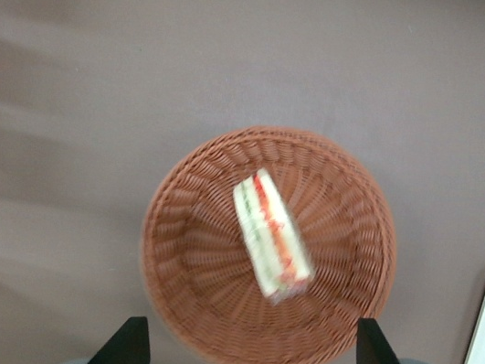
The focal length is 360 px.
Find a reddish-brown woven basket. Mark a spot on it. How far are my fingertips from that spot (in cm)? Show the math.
Where the fingertips would meet: at (255, 323), depth: about 16.3 cm
Reddish-brown woven basket: at (205, 294), depth: about 45.5 cm
Ahead = object depth - fingertip depth = 45.5 - 16.3 = 29.2 cm
Right of the fingertips: about -8.7 cm
Down from the fingertips: about 5.6 cm
Straight-line distance = sqrt(ahead^2 + right^2 + down^2) = sqrt(29.2^2 + (-8.7)^2 + 5.6^2) = 31.0 cm
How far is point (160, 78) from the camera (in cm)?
43.6
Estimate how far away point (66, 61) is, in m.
0.43
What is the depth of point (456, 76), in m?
0.44
